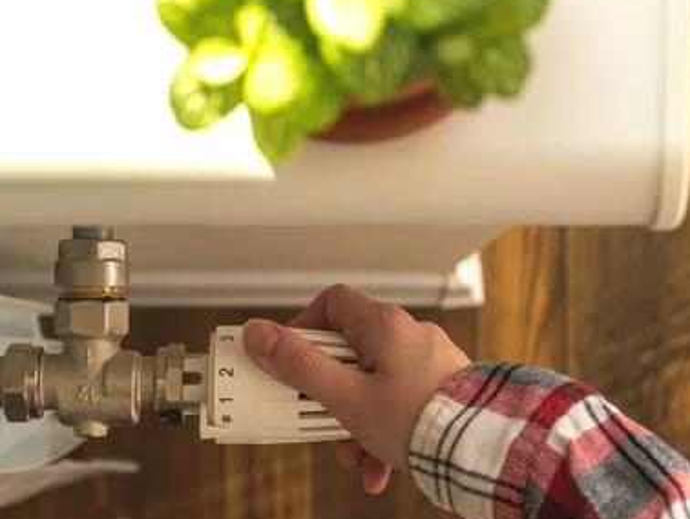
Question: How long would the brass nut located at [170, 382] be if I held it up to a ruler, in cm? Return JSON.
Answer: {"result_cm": 3.4}

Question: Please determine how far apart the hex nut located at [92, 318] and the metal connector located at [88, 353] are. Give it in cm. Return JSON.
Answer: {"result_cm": 1.5}

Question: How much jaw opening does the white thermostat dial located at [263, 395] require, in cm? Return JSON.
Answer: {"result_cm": 5.0}

